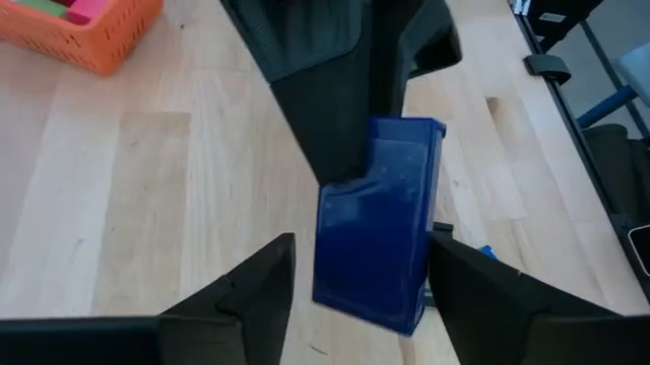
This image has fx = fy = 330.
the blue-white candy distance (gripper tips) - No blue-white candy in view
